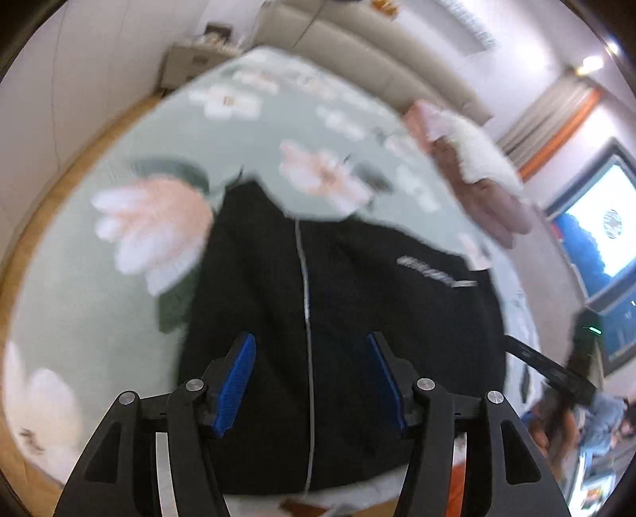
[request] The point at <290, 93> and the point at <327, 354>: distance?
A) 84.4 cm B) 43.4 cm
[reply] A)
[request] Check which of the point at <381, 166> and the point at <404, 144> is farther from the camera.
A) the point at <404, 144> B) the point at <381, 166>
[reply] A)
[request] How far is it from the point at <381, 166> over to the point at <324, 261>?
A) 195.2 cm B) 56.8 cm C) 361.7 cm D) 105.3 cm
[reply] B)
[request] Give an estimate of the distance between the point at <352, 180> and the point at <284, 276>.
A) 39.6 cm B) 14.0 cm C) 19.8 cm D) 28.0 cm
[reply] A)
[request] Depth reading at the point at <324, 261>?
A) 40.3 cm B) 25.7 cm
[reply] B)
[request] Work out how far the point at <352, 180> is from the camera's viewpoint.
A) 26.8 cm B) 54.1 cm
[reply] B)
